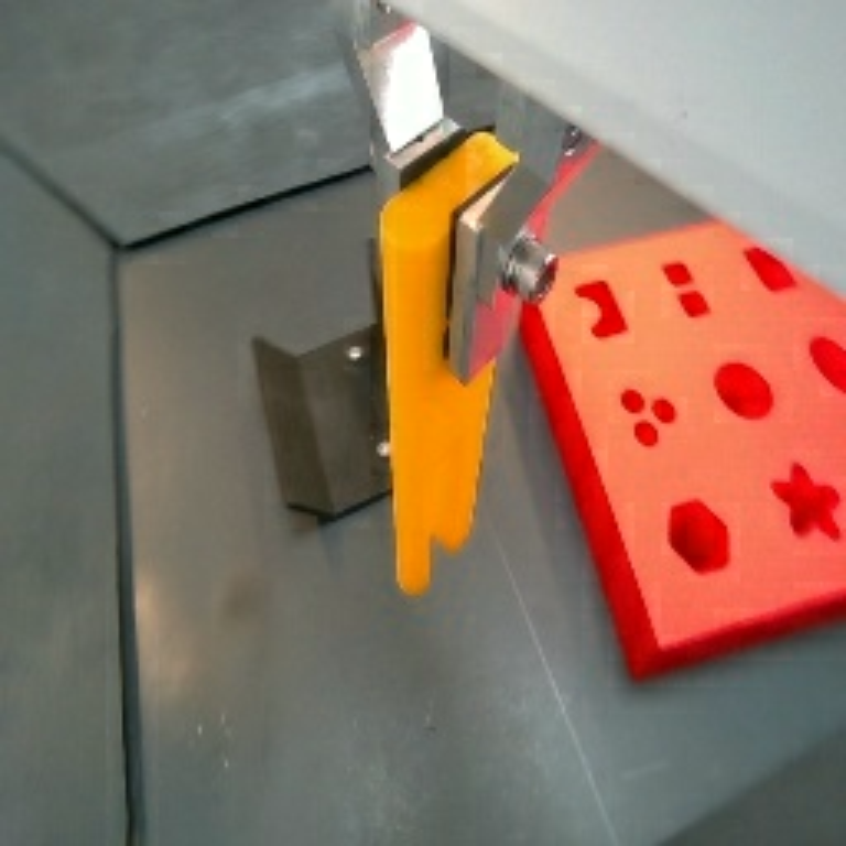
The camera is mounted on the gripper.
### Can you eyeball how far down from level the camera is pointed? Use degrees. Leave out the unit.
55

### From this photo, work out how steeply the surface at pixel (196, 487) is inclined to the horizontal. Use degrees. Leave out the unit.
0

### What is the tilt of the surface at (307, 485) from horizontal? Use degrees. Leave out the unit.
51

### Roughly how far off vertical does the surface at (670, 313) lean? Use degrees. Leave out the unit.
89

